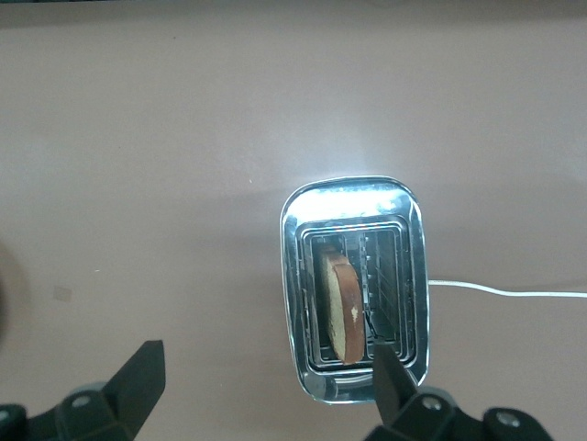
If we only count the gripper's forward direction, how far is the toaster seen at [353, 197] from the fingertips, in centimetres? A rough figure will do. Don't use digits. Twenty-one centimetres.
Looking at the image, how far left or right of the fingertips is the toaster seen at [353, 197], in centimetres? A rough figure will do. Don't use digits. Seven centimetres right.
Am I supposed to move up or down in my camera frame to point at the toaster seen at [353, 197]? Up.
